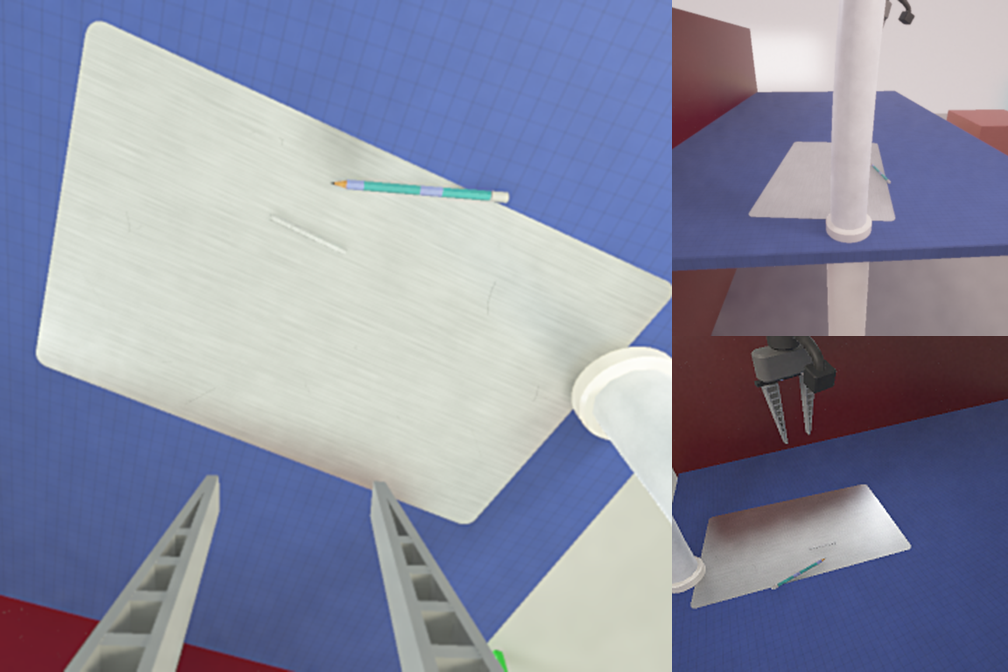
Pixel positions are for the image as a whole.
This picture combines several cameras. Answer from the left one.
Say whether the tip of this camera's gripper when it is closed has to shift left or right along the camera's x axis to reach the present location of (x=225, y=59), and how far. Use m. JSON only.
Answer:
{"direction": "left", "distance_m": 0.067}

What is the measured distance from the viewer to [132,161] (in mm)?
366

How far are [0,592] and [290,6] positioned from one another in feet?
2.642

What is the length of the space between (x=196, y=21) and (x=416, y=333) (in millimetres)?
296

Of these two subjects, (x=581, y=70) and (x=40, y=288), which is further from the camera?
(x=40, y=288)

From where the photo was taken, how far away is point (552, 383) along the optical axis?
17.81 inches

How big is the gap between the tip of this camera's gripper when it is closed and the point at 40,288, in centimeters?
39.8

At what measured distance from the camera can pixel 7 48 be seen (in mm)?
330

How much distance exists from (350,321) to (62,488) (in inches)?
16.03

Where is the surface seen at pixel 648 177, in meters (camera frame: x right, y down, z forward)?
(0.229, -0.117, 0.368)

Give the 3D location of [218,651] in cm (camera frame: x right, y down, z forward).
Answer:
(-17.2, 46.4, 68.2)

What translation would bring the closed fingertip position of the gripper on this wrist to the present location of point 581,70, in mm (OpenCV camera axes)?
(178, -226, 203)

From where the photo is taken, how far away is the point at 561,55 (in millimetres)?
332

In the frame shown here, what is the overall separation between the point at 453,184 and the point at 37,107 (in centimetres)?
32.7

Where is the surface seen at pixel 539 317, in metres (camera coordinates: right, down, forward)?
(0.174, -0.016, 0.422)

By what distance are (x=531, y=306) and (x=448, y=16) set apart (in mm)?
229

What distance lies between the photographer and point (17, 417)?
0.491 meters

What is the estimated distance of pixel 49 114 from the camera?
350mm

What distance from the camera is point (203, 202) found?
0.380 meters

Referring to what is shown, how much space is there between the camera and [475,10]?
0.320 meters

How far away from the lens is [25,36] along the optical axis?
326 mm

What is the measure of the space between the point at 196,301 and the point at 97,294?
0.308ft

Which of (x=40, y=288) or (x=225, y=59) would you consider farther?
(x=40, y=288)
